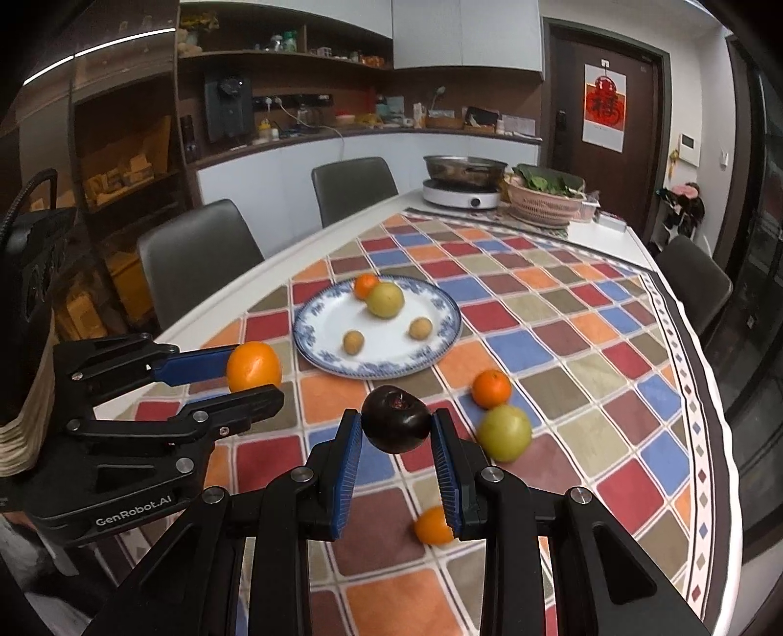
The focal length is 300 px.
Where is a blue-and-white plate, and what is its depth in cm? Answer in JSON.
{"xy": [390, 354], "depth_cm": 34.9}
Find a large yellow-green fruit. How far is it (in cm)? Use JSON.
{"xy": [384, 301], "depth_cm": 38.1}
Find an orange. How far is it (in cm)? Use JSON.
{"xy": [254, 365], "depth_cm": 14.1}
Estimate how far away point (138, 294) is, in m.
0.77
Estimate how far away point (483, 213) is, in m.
0.81
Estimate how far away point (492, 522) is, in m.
0.06
